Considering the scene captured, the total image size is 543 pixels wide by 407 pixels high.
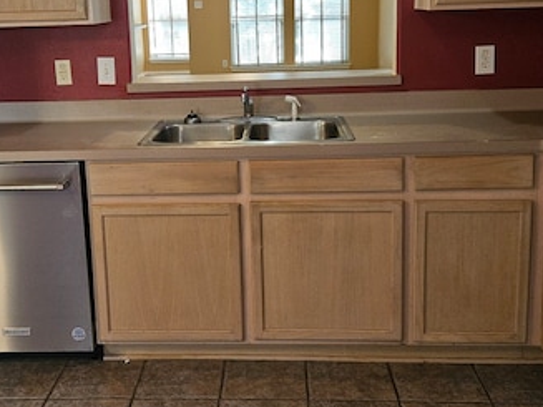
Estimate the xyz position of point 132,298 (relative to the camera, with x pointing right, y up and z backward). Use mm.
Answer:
(-535, -358, -2569)

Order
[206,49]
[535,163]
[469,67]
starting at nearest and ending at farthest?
[535,163]
[469,67]
[206,49]

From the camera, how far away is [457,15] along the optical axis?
9.37ft

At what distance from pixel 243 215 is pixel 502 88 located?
1312 mm

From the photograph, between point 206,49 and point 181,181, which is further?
point 206,49

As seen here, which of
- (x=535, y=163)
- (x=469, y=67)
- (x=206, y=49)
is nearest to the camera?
(x=535, y=163)

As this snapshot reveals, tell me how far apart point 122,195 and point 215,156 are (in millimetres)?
377

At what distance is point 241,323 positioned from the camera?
2604mm

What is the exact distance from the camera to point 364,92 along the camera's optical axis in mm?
2948

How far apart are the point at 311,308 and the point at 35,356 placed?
1.10 meters

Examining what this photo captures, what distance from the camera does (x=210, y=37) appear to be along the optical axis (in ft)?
29.5

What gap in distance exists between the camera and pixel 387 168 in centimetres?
242

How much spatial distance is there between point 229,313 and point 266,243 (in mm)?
311

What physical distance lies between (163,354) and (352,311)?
2.52ft

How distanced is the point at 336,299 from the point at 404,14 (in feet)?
4.15

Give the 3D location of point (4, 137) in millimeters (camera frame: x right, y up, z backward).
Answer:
(-1083, 269, -2639)

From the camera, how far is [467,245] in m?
2.48

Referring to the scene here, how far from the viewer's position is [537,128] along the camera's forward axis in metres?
2.53

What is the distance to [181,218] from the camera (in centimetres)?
248

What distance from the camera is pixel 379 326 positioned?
2590 millimetres

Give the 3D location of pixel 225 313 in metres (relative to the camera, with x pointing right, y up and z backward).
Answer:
(-0.18, -0.41, -2.59)

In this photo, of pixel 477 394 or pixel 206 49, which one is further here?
pixel 206 49
